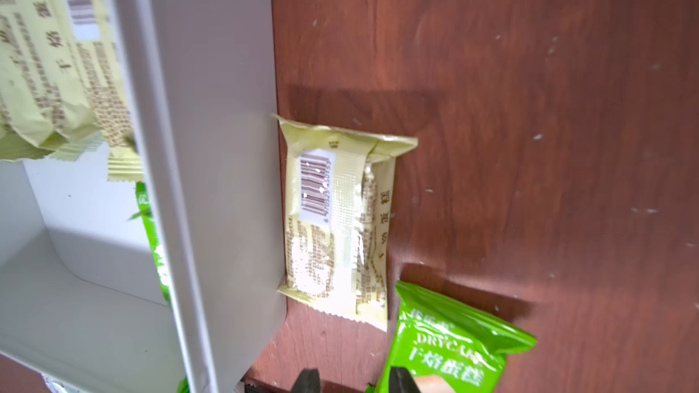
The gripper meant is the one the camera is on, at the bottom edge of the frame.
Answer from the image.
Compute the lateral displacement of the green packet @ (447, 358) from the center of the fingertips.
From here, 3.4 centimetres to the right.
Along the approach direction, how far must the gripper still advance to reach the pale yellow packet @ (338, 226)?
Estimated 3.3 centimetres.
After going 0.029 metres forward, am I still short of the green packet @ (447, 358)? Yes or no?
no
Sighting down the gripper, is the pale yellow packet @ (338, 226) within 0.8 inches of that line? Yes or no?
no
